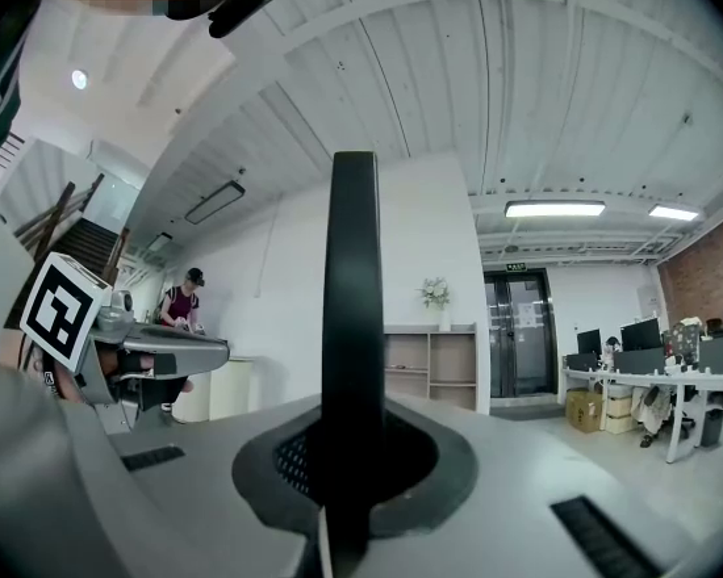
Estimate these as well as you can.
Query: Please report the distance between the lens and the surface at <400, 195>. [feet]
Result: 5.2 feet.
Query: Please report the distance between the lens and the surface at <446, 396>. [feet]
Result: 3.4 feet.
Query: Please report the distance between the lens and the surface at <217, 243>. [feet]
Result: 8.7 feet.
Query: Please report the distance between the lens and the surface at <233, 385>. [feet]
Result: 4.1 feet.
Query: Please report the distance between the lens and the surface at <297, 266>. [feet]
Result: 5.9 feet.
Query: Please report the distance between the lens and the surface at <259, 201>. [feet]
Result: 7.8 feet.
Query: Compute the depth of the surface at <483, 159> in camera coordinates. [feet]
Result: 5.3 feet.
